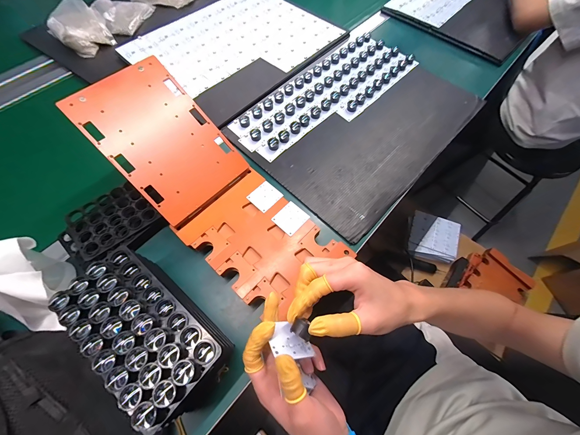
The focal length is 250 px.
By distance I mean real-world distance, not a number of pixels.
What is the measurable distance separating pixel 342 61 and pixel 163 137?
1.558 feet

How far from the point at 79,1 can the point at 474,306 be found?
1.076 meters

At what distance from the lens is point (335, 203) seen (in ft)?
1.480

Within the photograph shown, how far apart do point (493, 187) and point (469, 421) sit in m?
1.294

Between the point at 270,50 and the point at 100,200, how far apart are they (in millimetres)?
516

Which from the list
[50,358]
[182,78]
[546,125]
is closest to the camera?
[50,358]

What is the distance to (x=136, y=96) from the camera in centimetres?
38.6

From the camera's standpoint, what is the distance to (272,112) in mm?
544

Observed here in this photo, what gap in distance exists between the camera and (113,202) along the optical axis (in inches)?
16.45

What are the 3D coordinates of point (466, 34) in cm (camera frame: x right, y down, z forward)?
(49.4, -51.2, 69.7)

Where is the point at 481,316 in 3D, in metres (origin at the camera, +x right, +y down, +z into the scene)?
(0.253, 0.131, 0.328)

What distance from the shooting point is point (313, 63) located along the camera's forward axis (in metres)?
0.601

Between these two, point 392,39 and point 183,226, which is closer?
point 183,226

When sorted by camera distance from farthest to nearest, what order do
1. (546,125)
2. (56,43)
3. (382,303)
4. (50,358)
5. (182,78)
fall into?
(546,125) > (56,43) > (182,78) > (50,358) > (382,303)

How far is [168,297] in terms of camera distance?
0.300m

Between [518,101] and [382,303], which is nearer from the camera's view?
[382,303]

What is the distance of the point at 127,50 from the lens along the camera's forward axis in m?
0.608

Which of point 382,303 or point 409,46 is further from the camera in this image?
point 409,46

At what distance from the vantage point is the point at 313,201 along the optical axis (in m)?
0.455

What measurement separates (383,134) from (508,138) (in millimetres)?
630

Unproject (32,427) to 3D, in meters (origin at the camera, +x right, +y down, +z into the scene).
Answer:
(-0.304, 0.248, 0.293)

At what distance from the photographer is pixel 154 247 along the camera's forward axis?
41.1 centimetres

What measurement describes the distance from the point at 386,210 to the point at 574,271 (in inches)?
43.58
